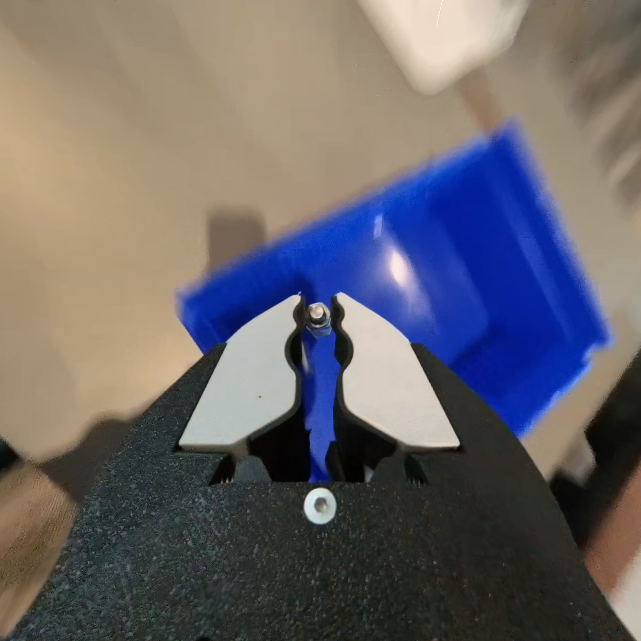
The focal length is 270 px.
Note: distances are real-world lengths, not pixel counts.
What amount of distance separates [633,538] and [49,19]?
690mm

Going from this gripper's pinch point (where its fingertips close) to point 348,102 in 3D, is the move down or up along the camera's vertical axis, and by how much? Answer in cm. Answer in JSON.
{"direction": "up", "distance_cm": 21.9}

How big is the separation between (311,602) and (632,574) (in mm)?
419

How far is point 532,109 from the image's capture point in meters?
0.363

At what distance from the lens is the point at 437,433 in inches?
2.53

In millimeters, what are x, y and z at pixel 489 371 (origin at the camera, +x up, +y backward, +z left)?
(-52, -277, -174)

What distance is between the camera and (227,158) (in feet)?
0.807

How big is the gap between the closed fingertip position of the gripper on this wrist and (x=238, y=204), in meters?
0.161

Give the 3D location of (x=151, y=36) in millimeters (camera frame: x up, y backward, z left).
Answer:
(243, -231, 145)

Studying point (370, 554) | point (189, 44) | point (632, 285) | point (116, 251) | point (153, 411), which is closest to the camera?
point (370, 554)

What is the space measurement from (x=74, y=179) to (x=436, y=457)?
0.991ft

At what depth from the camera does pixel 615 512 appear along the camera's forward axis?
11.40 inches

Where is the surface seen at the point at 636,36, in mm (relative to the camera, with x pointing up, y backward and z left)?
(1665, -1577, -1851)

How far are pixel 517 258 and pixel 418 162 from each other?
0.496ft

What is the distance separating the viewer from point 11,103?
0.202 metres

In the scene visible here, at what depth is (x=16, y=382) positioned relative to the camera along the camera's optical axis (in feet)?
0.652

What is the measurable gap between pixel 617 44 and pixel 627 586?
261.2 centimetres

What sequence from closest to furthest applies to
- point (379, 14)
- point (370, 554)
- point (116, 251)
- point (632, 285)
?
point (370, 554)
point (116, 251)
point (379, 14)
point (632, 285)

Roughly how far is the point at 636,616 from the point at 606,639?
1.366ft

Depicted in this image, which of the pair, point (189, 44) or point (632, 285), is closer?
point (189, 44)

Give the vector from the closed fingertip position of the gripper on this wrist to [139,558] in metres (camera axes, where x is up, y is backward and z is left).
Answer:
(-0.048, 0.100, 0.028)

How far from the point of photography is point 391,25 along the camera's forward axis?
30.1 centimetres

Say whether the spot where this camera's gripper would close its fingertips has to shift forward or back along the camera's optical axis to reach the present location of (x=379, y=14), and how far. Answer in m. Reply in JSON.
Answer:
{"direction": "forward", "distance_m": 0.155}

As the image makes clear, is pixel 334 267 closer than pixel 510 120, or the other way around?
pixel 334 267

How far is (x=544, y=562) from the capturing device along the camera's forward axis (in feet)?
0.145

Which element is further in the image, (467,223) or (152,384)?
(467,223)

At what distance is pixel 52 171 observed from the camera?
0.681ft
